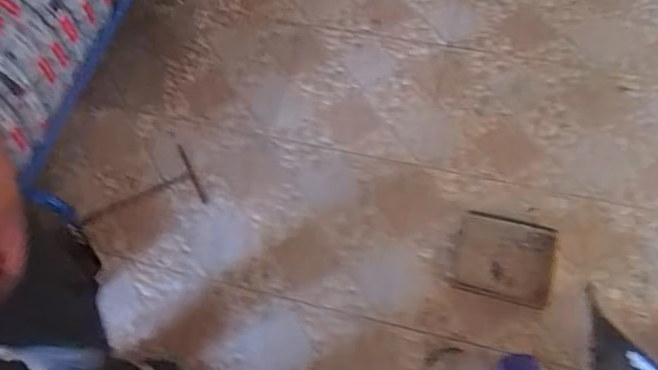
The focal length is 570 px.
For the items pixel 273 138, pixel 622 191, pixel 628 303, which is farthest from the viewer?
pixel 273 138

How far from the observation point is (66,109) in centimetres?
151.2

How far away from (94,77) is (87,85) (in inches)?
1.21

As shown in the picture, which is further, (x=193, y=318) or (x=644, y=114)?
(x=644, y=114)

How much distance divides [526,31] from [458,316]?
854 millimetres

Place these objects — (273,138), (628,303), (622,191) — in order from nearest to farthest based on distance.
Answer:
(628,303) < (622,191) < (273,138)

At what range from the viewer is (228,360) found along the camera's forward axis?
3.996ft

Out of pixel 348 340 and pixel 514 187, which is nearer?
pixel 348 340

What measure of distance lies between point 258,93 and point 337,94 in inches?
8.54

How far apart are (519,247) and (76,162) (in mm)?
1104

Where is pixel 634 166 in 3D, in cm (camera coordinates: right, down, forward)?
(73.0, -4.3, 135.0)

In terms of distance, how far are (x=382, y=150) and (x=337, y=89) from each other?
22.6 centimetres

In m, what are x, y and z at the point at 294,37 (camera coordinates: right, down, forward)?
(-0.097, -0.420, 1.647)

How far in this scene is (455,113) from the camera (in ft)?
4.904

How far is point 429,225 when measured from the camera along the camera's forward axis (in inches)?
52.27

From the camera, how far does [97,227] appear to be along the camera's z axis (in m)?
1.382

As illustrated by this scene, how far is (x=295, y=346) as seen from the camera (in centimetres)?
122.8

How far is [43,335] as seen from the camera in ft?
2.423

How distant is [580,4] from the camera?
160.9 centimetres

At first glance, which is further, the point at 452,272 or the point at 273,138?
the point at 273,138

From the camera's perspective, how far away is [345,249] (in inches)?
51.63

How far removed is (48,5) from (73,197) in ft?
1.459

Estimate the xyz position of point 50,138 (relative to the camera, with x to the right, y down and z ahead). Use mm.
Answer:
(-697, -116, 1453)
